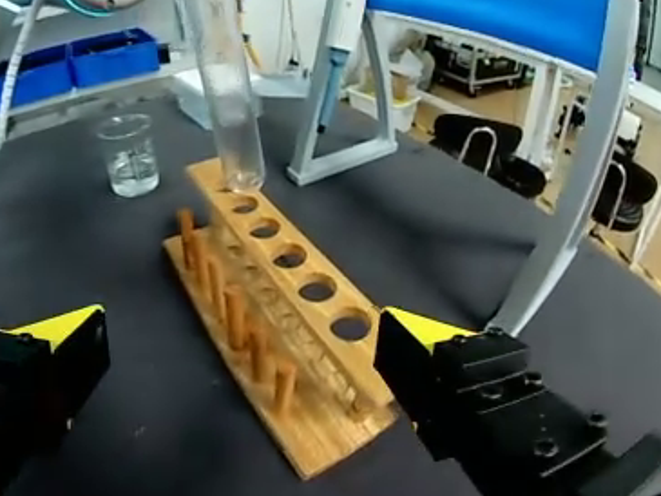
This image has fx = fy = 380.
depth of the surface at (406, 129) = 233.0 cm
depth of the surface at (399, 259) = 35.7 cm
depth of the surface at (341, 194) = 43.0 cm
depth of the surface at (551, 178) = 206.3 cm
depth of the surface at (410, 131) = 237.3 cm
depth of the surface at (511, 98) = 309.9 cm
